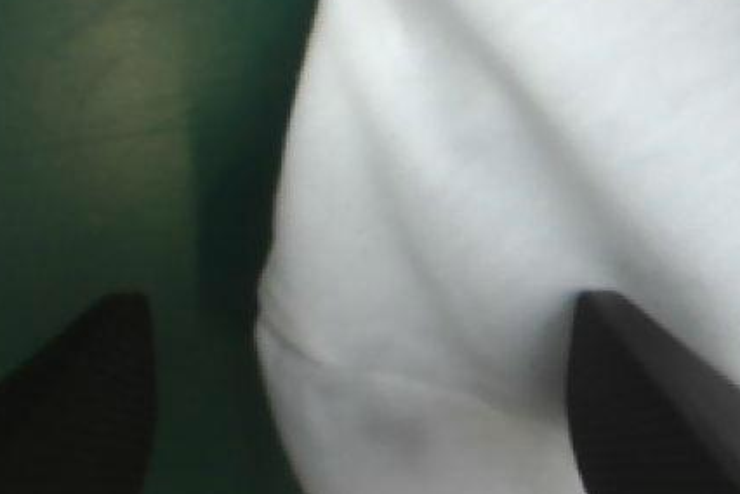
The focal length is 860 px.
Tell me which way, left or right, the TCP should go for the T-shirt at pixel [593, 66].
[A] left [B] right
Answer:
B
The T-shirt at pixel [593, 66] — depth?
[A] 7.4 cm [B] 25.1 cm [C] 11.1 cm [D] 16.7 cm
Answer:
C
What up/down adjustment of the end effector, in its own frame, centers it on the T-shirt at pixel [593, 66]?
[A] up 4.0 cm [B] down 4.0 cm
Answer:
A
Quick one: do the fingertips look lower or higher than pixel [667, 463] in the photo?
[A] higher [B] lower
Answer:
A
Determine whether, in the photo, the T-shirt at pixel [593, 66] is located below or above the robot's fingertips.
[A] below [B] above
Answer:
B
